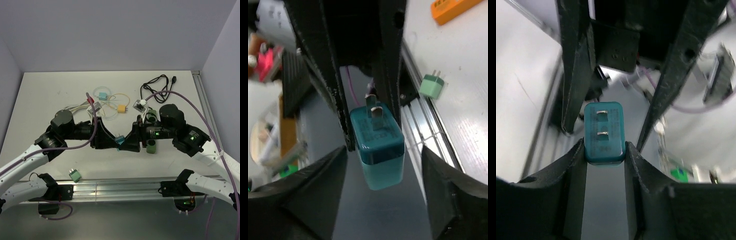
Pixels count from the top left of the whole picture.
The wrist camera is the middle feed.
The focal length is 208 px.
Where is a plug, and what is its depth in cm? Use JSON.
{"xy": [377, 146], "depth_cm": 11.4}
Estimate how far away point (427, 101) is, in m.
0.476
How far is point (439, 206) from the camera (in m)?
0.087
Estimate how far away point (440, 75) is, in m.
0.468
